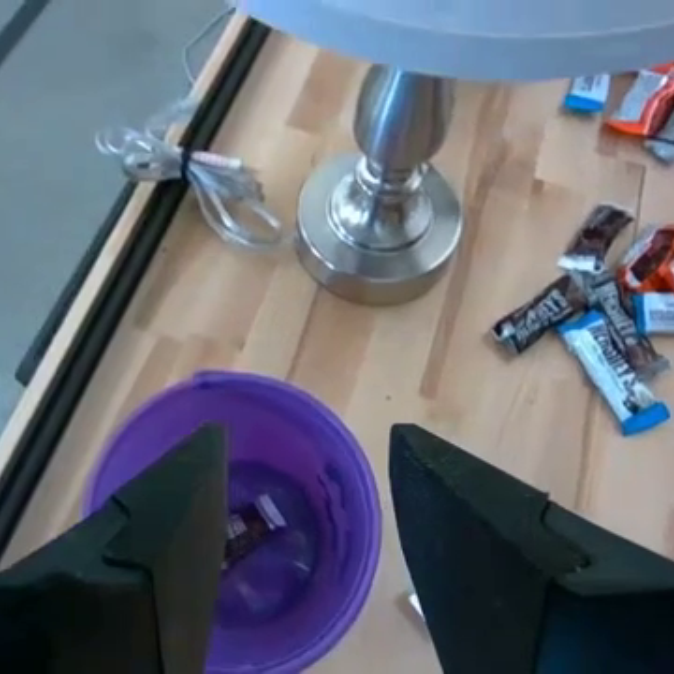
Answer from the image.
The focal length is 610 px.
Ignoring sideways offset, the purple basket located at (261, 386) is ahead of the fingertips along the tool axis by 20 centimeters.
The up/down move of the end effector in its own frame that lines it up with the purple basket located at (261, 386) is 8 centimeters down.
